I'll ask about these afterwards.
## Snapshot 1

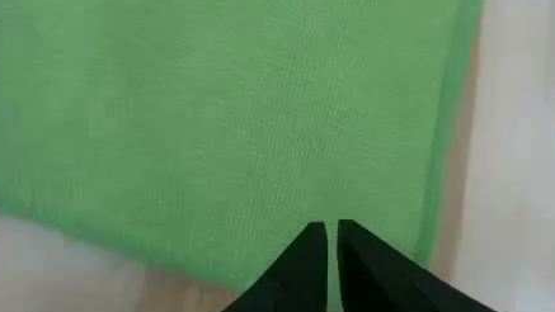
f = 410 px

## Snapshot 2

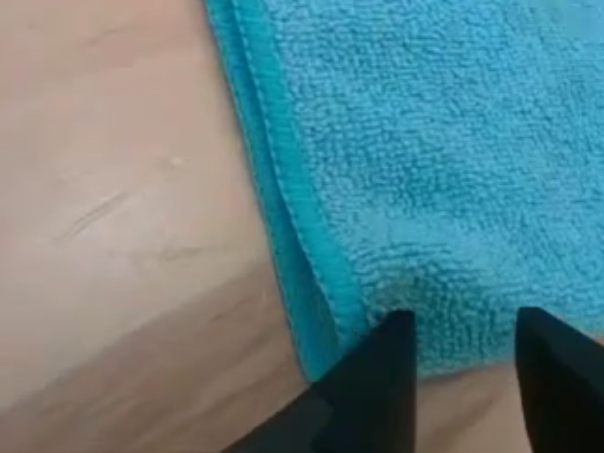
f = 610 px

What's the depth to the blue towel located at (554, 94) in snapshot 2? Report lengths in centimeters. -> Looking through the camera, the blue towel located at (554, 94) in snapshot 2 is about 13.8 cm away.
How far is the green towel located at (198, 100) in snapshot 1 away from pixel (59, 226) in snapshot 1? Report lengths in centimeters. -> As the crow flies, the green towel located at (198, 100) in snapshot 1 to pixel (59, 226) in snapshot 1 is 5.9 cm.
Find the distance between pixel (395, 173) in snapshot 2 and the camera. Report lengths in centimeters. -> The distance between the lens and pixel (395, 173) in snapshot 2 is 12.2 cm.
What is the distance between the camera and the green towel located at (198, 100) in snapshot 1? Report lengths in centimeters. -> The distance between the lens and the green towel located at (198, 100) in snapshot 1 is 14.2 cm.
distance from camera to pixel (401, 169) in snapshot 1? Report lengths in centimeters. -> Pixel (401, 169) in snapshot 1 is at a depth of 15.2 cm.
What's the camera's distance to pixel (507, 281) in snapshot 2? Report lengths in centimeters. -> The depth of pixel (507, 281) in snapshot 2 is 11.8 cm.
